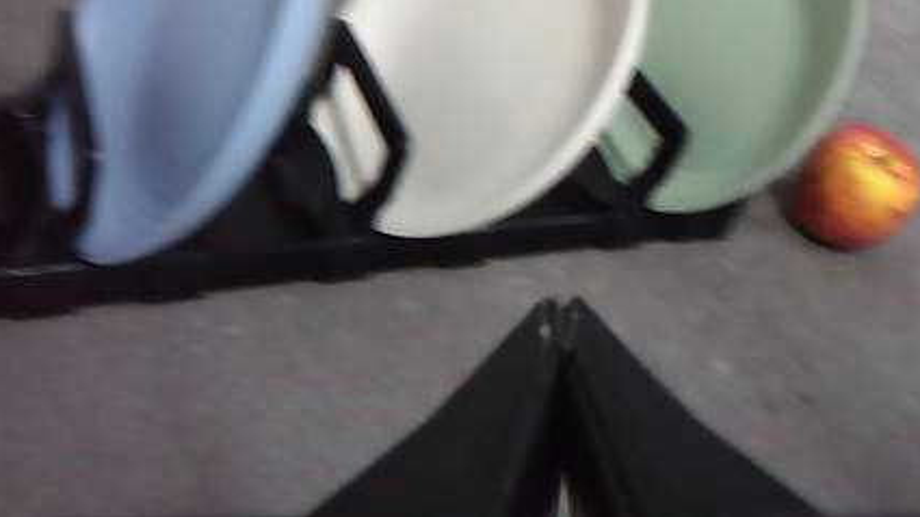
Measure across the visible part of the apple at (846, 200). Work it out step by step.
True size ≈ 7.7 cm
Opposite edges: (817, 238), (895, 140)
Size in pixels = √((895 − 817)² + (238 − 140)²) = 125 px
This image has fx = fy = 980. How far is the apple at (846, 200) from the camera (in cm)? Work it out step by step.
Depth = focal length × true size ÷ size in pixels = 980 × 7.7 ÷ 125 = 60.4 cm
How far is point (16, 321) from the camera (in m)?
0.39
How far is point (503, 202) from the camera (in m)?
0.43
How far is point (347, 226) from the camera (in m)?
0.46
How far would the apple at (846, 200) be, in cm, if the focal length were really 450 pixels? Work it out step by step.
Depth = focal length × true size ÷ size in pixels = 450 × 7.7 ÷ 125 = 27.7 cm
